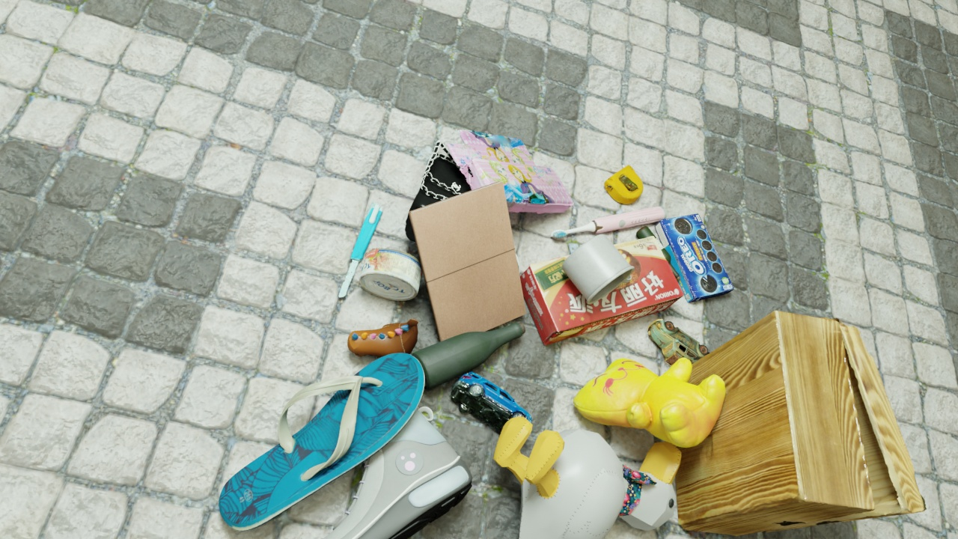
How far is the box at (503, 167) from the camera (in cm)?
107.6
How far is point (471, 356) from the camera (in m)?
0.94
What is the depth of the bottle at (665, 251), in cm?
115.2
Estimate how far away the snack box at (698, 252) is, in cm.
116.8
